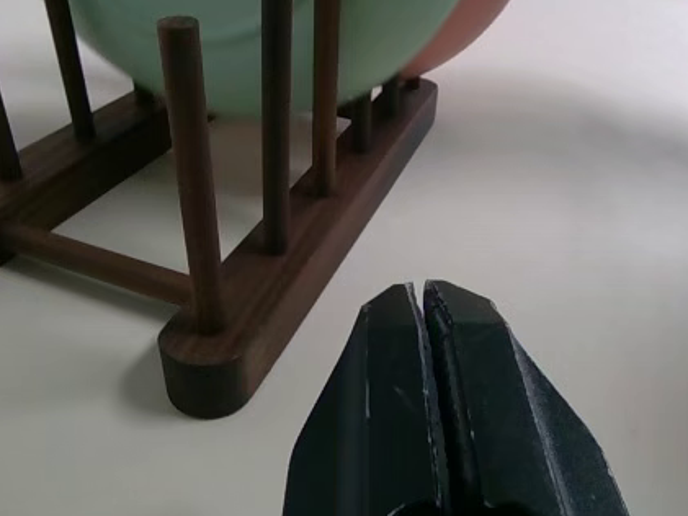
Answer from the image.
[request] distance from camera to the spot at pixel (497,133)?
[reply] 12.2 in.
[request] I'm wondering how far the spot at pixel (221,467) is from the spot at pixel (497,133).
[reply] 8.6 in.
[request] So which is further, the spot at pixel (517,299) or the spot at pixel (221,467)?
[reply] The spot at pixel (517,299).
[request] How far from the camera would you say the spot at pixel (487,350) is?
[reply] 3.0 in.
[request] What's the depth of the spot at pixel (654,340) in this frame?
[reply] 7.8 in.
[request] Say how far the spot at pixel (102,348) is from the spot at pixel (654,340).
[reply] 6.6 in.
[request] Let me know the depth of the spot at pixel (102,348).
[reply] 7.3 in.
